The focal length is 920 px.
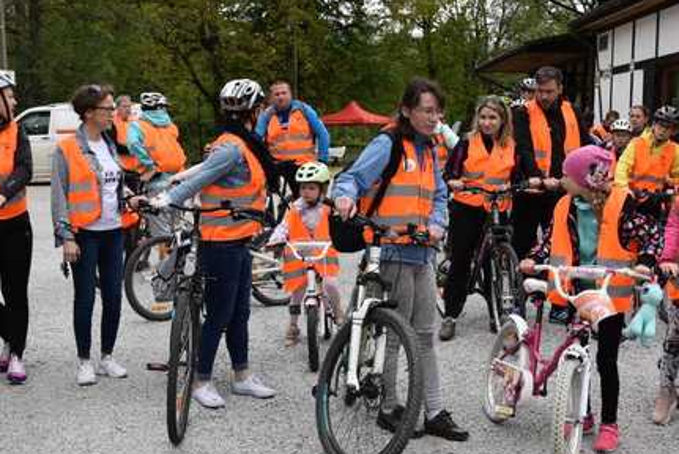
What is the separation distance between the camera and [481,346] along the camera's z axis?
22.5 feet

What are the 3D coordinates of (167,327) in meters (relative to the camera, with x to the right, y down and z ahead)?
(-1.38, 0.81, 7.44)

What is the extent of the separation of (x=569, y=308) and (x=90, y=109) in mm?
3170

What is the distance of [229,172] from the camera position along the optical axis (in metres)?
5.13

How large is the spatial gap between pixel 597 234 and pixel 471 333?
8.25ft

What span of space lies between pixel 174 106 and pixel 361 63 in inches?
403

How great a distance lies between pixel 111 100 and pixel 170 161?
381 centimetres

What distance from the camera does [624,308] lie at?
445 centimetres

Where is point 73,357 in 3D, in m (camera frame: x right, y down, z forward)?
(-1.87, 0.91, 6.49)

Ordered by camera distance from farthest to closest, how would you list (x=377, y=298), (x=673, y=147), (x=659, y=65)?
1. (x=659, y=65)
2. (x=673, y=147)
3. (x=377, y=298)

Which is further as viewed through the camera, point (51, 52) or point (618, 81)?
point (51, 52)

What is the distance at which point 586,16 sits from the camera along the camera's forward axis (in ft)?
65.5

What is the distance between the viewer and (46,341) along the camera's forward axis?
22.8ft

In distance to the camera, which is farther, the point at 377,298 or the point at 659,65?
the point at 659,65

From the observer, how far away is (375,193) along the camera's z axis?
4.64 meters

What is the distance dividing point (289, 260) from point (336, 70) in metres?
33.6

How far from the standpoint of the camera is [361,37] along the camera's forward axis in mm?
39838

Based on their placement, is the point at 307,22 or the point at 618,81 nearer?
the point at 618,81

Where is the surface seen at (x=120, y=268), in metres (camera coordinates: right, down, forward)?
(-1.42, 0.27, 6.01)

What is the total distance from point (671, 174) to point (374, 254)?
15.8ft

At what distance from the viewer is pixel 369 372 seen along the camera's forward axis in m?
4.39

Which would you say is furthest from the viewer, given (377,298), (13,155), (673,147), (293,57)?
(293,57)

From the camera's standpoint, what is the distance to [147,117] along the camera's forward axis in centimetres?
978
